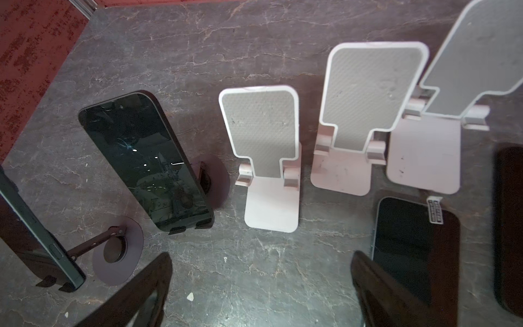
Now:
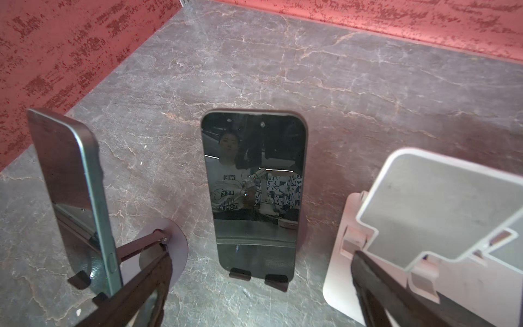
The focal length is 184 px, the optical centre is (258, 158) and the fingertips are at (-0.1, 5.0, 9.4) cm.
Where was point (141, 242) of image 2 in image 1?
[95, 239]
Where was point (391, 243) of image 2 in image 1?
[261, 162]
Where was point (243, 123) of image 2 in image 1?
[113, 112]
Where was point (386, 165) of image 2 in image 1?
[221, 106]
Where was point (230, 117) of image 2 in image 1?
[97, 111]
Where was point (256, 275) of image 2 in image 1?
[189, 226]
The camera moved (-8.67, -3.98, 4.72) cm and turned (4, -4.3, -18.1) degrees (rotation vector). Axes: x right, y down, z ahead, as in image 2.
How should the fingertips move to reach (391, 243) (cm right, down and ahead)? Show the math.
Match in image 1: (261, 162)
Lens distortion: small
Without the rotation = (261, 162) rotated by (-4, 4.3, 18.1) degrees = (271, 178)
Disparity in x = 271 - 391 = -120 px
Pixels from centre = 271 - 258 = 13 px
Depth = (focal length · move right - pixels from centre · move ahead) / disparity = (184 · (-8.67) - 13 · 4.72) / (-120) = (-1595.28 - 61.36) / (-120) = -1656.64 / (-120) = 13.8 cm
Right of the camera ≈ 10.0 cm
Down from the camera ≈ 6.0 cm
From the fingertips = (right, down, depth) - fingertips = (10.0, 6.0, 13.8) - (-0.1, 5.0, 9.4) = (10.1, 1.0, 4.4) cm
Between the fingers? no
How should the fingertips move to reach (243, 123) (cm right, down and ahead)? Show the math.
Match in image 1: (113, 112)
Lens distortion: small
Without the rotation = (113, 112) rotated by (-4, 4.3, 18.1) degrees = (154, 90)
Disparity in x = 154 - 243 = -89 px
Pixels from centre = 154 - 258 = -104 px
Depth = (focal length · move right - pixels from centre · move ahead) / disparity = (184 · (-8.67) - (-104) · 4.72) / (-89) = (-1595.28 - (-490.88)) / (-89) = -1104.4 / (-89) = 12.4 cm
Right of the camera ≈ -1.0 cm
Down from the camera ≈ -2.2 cm
From the fingertips = (right, down, depth) - fingertips = (-1.0, -2.2, 12.4) - (-0.1, 5.0, 9.4) = (-0.9, -7.2, 3.0) cm
Between the fingers? no
